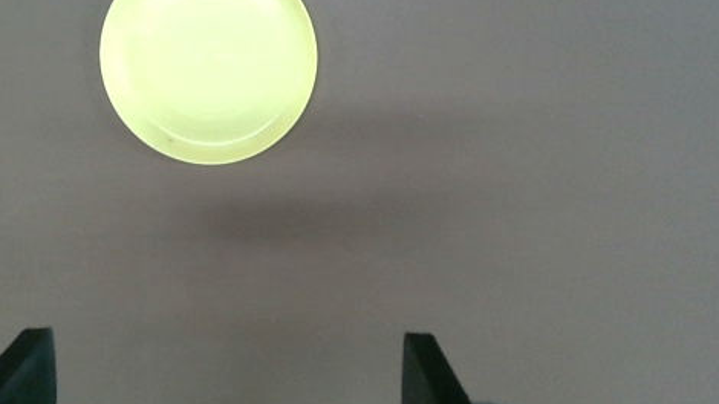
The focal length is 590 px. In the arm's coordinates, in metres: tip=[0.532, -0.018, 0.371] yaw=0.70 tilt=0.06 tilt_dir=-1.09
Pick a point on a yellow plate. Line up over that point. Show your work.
Yellow plate: pixel (205, 43)
Going straight down, the gripper lands at: (262, 125)
Error right in the picture: about -0.048 m
Error up in the picture: about 0.073 m
Picture right, in the arm's axes = (cos(yaw), sin(yaw)) = (cos(0.70), sin(0.70)) = (0.765, 0.644)
Picture up, in the arm's axes = (-sin(yaw), cos(yaw)) = (-0.644, 0.765)
Move = error right * picture right + error up * picture up = -0.048 * (0.765, 0.644) + 0.073 * (-0.644, 0.765) = (-0.084, 0.025) m
New position = tip + move = (0.532, -0.018) + (-0.084, 0.025) = (0.448, 0.007) m
Distance to move = sqrt((-0.084)^2 + 0.025^2) = 0.088 m
Already lined up (within 0.02 m)? 0.088 >= 0.02, so no
